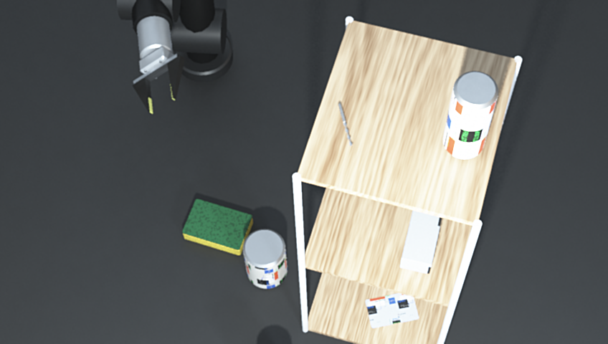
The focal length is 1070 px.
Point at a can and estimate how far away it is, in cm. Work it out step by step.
Pixel: (469, 114)
Endpoints: (449, 109), (490, 120)
Apparent size = √((490 − 449)² + (120 − 109)²) = 42 px
Actual size ≈ 5.1 cm
Distance from the camera = focal length × actual size / apparent size = 1070 × 5.1 / 42 = 129.9 cm
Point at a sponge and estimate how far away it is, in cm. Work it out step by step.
Pixel: (217, 226)
Endpoints: (188, 217), (247, 235)
Apparent size = √((247 − 188)² + (235 − 217)²) = 62 px
Actual size ≈ 11.7 cm
Distance from the camera = focal length × actual size / apparent size = 1070 × 11.7 / 62 = 201.9 cm
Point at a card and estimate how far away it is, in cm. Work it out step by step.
Pixel: (391, 309)
Endpoints: (368, 314), (414, 304)
Apparent size = √((414 − 368)² + (314 − 304)²) = 47 px
Actual size ≈ 8.4 cm
Distance from the camera = focal length × actual size / apparent size = 1070 × 8.4 / 47 = 191.2 cm
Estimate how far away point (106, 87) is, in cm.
213.7
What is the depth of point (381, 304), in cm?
190.9
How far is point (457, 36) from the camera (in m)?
2.175
